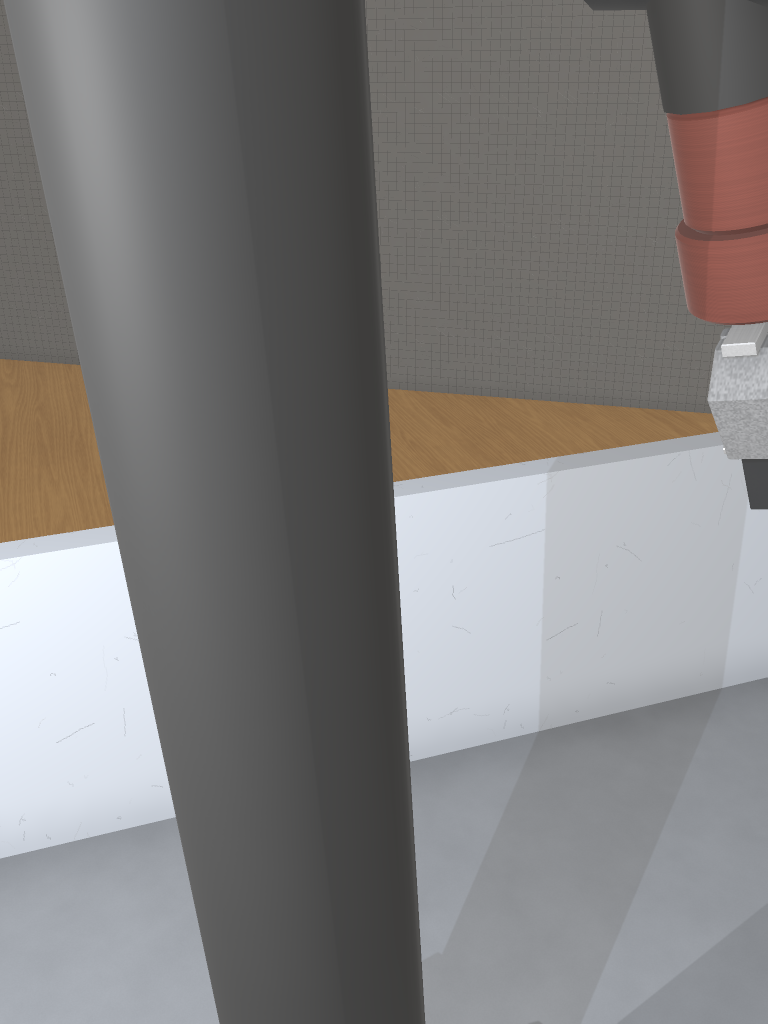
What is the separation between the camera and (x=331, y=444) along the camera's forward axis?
0.186 metres

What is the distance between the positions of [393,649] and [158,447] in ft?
0.236

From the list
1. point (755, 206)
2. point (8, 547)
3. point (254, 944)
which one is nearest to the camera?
point (254, 944)

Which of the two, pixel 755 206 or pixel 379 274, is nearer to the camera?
pixel 379 274

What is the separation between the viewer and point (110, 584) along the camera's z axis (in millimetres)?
556

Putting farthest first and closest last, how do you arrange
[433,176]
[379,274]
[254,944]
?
[433,176] → [254,944] → [379,274]

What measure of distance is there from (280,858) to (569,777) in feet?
1.533

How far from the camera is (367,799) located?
229 mm

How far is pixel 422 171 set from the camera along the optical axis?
124.60 inches

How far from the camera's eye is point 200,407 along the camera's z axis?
17.5cm

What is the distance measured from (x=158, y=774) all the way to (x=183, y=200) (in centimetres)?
51.4

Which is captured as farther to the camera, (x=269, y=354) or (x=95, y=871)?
(x=95, y=871)

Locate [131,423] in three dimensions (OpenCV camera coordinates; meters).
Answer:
(-0.044, -0.016, 0.181)

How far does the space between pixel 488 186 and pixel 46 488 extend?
5.201 feet

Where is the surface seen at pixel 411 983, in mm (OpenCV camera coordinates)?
(7, 126, 274)

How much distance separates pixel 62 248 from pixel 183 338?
0.090ft

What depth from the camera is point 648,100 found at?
290.9 cm

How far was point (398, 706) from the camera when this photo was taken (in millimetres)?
231

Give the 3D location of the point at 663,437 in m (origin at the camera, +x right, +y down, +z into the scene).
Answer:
(0.837, -0.223, 3.072)

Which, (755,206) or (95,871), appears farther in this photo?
(95,871)

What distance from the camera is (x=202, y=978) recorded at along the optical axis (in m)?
0.529

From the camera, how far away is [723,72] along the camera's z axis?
0.387 m

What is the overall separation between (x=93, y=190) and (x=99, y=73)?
0.018 m
